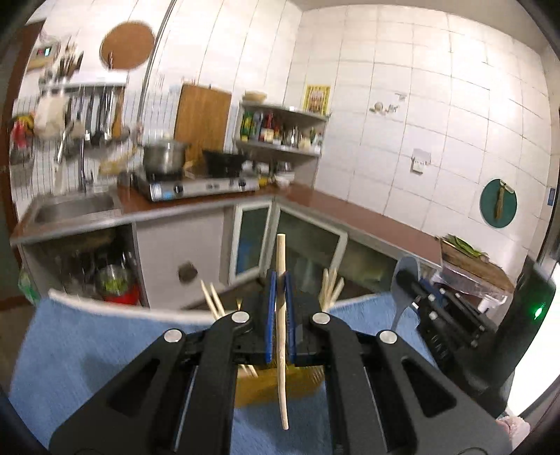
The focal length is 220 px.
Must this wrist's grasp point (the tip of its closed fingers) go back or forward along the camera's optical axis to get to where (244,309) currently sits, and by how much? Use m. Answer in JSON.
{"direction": "back", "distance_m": 0.043}

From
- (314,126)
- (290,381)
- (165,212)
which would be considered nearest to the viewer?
(290,381)

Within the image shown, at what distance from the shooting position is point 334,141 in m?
1.67

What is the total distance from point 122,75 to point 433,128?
2042 mm

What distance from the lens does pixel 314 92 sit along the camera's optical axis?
1671 mm

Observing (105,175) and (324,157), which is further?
(324,157)

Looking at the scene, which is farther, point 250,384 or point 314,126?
point 314,126

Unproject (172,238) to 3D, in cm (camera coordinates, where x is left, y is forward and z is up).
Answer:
(54.5, 99.9, -7.5)

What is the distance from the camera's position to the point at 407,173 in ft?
4.41

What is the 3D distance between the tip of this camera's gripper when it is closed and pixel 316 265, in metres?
1.24

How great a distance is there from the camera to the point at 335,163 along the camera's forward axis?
5.569 feet

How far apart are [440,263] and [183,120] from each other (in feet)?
5.78

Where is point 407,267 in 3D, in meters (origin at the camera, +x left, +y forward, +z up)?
(-0.125, 0.183, -0.043)

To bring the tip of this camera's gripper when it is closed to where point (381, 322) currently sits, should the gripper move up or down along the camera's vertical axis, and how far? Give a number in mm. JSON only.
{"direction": "down", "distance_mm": 222}

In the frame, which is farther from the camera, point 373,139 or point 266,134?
point 266,134

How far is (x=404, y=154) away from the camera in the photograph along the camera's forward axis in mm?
1331

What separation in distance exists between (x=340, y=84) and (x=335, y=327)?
194.4 cm

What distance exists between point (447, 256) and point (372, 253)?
46.9 centimetres

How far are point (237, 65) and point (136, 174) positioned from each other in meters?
1.15

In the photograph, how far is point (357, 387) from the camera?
0.147ft

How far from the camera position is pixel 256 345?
6.8cm

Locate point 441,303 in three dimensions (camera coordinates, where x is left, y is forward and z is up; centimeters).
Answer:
(-14.5, 14.4, -7.2)

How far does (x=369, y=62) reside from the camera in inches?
51.06

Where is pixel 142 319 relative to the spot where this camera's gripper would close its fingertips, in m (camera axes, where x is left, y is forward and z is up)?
(0.276, 0.210, -0.158)

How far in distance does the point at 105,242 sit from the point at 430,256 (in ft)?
5.21

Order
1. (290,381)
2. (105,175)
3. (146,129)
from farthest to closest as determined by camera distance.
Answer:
1. (146,129)
2. (105,175)
3. (290,381)

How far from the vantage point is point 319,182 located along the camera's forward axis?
1819 millimetres
